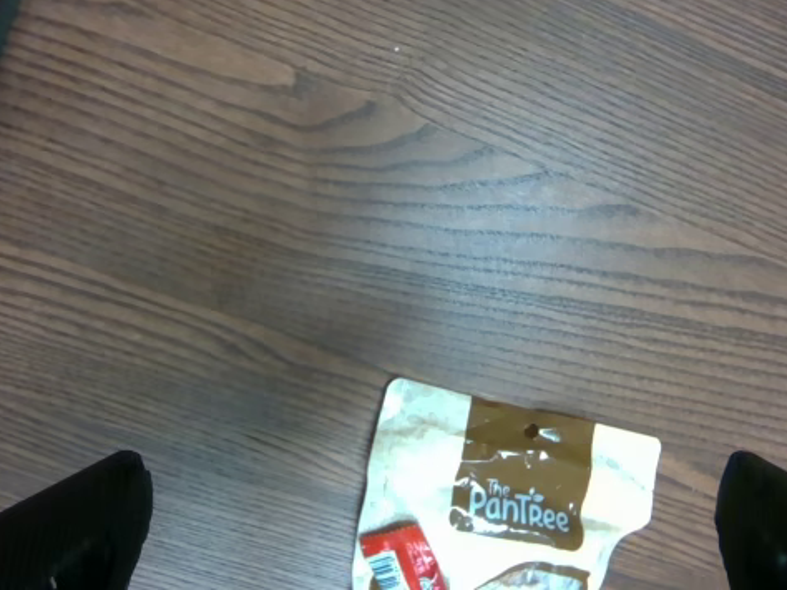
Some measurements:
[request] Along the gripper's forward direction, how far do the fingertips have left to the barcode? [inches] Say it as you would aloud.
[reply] four inches
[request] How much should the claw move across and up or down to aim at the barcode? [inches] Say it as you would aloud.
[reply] one inch to the left, then six inches down
